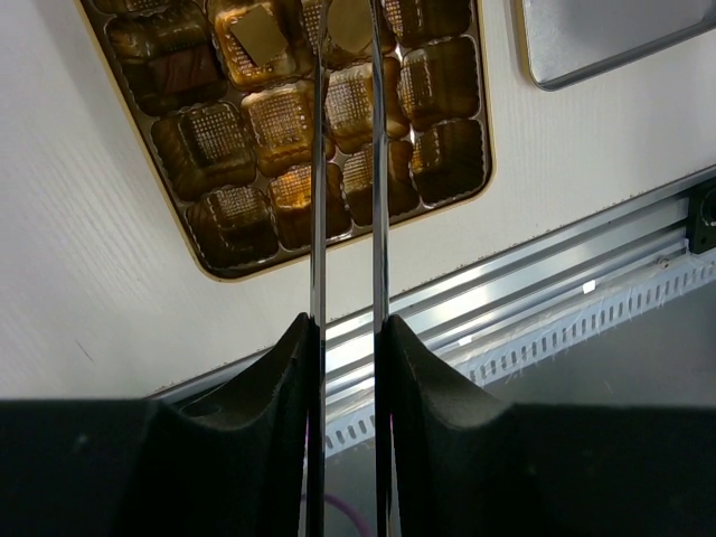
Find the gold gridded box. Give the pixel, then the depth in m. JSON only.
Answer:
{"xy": [224, 215], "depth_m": 0.238}

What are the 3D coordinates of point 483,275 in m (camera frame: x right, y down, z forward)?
(0.103, 0.004, 0.363)

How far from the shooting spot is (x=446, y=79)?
0.24 meters

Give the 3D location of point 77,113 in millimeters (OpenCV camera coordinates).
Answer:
(-153, -85, 236)

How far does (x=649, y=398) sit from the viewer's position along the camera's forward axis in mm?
511

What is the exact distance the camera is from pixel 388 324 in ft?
0.44

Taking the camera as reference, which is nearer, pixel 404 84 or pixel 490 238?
pixel 404 84

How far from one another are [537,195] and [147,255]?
28.8cm

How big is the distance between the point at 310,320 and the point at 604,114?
314 millimetres

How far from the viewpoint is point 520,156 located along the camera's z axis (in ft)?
1.07

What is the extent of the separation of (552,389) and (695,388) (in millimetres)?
231

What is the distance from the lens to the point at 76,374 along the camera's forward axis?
0.969 feet

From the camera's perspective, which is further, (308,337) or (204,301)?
(204,301)

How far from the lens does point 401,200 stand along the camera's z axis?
26.1 centimetres

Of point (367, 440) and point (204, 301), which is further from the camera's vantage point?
point (367, 440)

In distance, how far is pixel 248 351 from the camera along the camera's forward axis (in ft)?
1.07

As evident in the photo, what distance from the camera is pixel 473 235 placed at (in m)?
0.34

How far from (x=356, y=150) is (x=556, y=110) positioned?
0.17 meters
